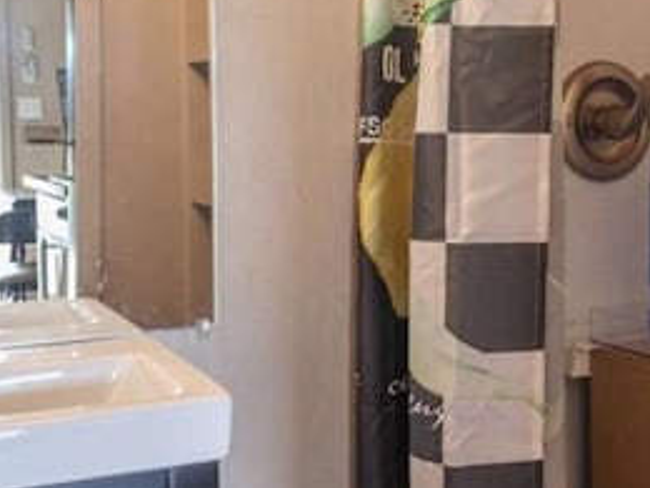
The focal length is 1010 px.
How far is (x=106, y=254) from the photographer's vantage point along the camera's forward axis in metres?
1.32

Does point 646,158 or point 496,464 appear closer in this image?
point 496,464

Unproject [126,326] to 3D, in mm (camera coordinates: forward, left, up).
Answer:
(1331, 243, -100)

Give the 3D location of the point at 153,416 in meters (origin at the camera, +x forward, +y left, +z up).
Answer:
(0.97, 0.15, -0.15)

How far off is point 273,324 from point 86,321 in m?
0.24

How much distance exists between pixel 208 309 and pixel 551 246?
1.48ft

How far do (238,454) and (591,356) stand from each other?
1.74ft

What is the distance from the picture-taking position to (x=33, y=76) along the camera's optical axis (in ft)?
4.12

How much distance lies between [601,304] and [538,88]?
570 millimetres

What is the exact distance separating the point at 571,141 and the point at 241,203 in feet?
1.72

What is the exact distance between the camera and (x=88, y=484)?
102cm

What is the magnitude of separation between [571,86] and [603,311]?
0.36 meters

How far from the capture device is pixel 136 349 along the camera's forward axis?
1.22 m

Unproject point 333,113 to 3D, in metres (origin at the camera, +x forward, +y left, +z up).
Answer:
(1.39, -0.01, 0.18)

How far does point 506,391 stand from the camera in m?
1.17

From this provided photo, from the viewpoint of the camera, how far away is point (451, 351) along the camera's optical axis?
3.84 feet

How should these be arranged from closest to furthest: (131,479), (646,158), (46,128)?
(131,479)
(46,128)
(646,158)

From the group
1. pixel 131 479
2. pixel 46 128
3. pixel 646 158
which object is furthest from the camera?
pixel 646 158

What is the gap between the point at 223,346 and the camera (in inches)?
54.2

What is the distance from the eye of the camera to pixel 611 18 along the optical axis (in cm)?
155

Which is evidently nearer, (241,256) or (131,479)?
(131,479)

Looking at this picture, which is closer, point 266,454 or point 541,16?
point 541,16

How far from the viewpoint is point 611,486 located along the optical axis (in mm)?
1490
